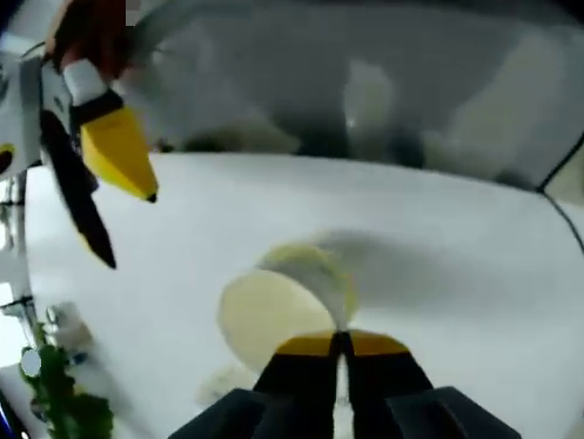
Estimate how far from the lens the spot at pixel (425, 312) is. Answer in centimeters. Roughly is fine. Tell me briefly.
Depth: 20 cm.
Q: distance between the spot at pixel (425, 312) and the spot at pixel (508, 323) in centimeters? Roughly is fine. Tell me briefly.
Looks like 10 cm.
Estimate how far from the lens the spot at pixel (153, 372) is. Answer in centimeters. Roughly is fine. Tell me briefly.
Somewhere near 34 cm.
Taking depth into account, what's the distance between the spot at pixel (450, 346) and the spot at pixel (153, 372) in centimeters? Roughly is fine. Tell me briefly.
About 47 cm.
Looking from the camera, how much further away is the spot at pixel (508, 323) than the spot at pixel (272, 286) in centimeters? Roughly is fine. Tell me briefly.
Roughly 4 cm.
